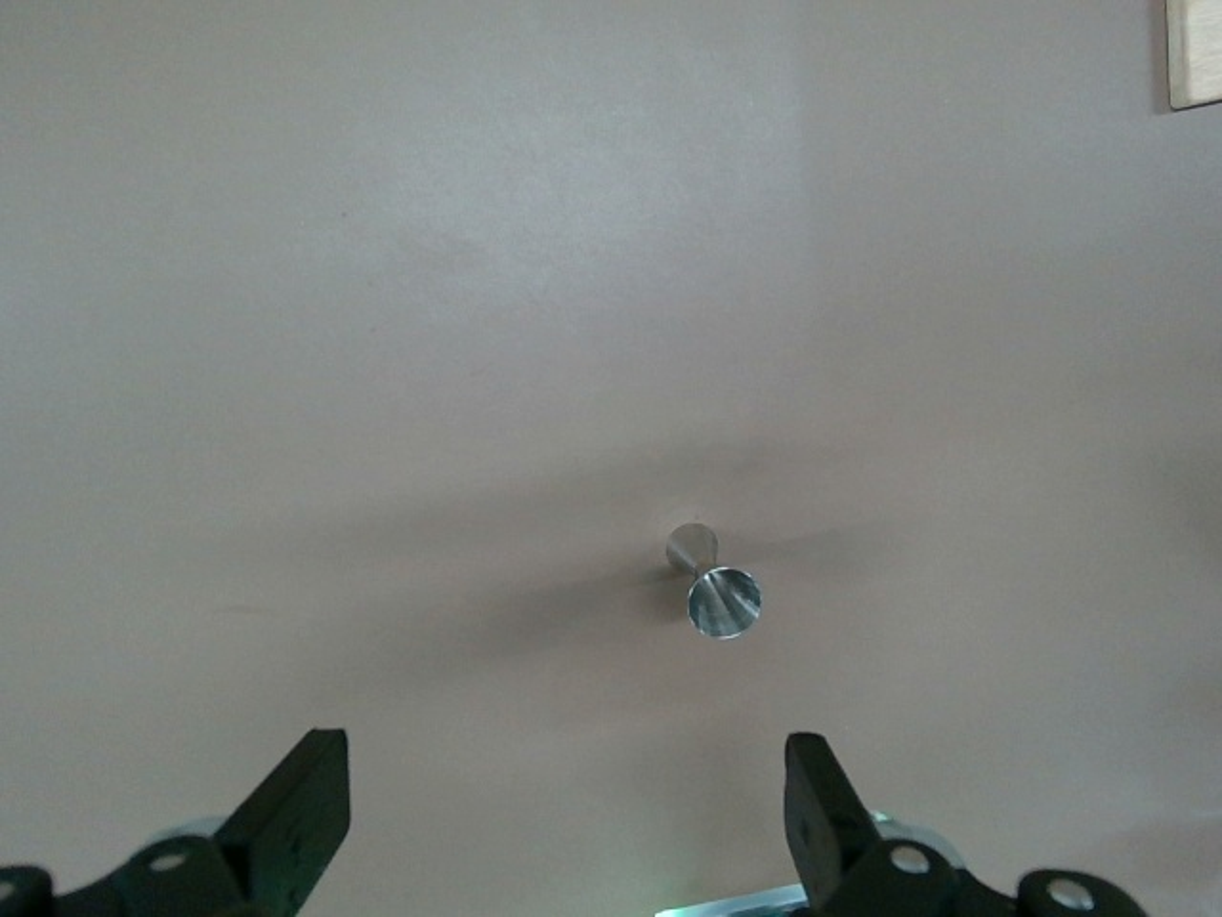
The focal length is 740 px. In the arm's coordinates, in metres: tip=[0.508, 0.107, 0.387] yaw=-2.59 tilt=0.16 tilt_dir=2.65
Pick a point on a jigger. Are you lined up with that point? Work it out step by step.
Jigger: at (722, 597)
Spot straight below the gripper: (560, 431)
Error right in the image ≈ 0.099 m
Error up in the image ≈ -0.089 m
Image right, in the arm's axes = (cos(yaw), sin(yaw)) = (cos(-2.59), sin(-2.59)) = (-0.852, -0.524)
Image up, in the arm's axes = (-sin(yaw), cos(yaw)) = (0.524, -0.852)
Move = error right × image right + error up × image up = 0.099 × (-0.852, -0.524) + (-0.089) × (0.524, -0.852) = (-0.131, 0.024) m
Target = tip + move = (0.508, 0.107) + (-0.131, 0.024) = (0.377, 0.131) m
Distance to move = √((-0.131)² + 0.024²) = 0.133 m
Lined up (within 0.02 m)? 0.133 ≥ 0.02, so no
